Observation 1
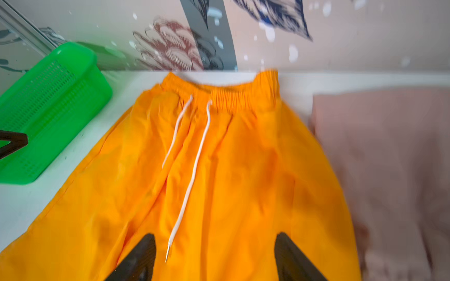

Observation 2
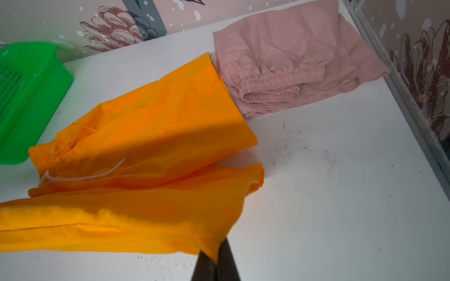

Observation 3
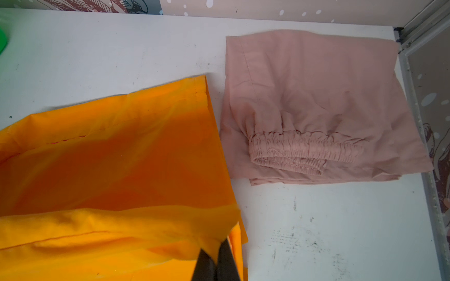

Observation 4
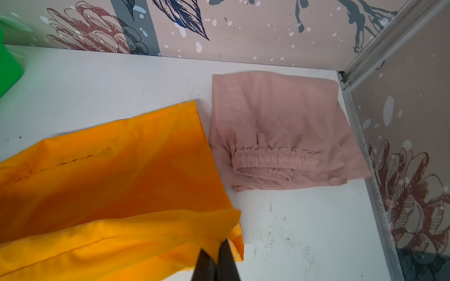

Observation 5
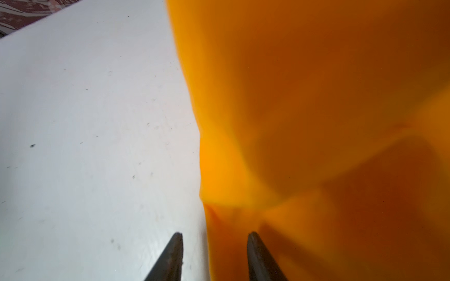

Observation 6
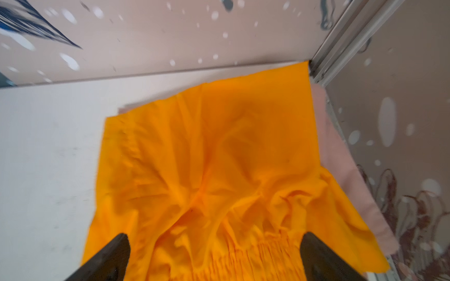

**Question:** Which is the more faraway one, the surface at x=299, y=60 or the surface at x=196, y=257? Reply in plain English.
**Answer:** The surface at x=299, y=60, by depth.

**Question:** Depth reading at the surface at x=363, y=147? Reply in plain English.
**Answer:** The camera is 30.7cm from the surface at x=363, y=147.

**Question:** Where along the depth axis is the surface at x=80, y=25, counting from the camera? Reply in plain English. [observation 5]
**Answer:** The camera is 21.8cm from the surface at x=80, y=25.

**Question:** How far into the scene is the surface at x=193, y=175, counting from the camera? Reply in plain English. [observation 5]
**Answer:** Approximately 13.2cm.

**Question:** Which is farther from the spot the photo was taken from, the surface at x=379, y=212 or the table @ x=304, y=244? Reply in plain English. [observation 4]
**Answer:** The surface at x=379, y=212 is further.

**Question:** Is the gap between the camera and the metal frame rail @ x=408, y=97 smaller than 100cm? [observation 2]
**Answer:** yes

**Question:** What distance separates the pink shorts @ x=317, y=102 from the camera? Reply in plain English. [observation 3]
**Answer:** Looks like 31.1cm.

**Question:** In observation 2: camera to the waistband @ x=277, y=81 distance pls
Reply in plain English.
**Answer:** Roughly 39.0cm from the viewpoint.

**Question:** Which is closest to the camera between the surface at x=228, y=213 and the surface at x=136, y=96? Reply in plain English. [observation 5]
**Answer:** The surface at x=228, y=213 is nearer.

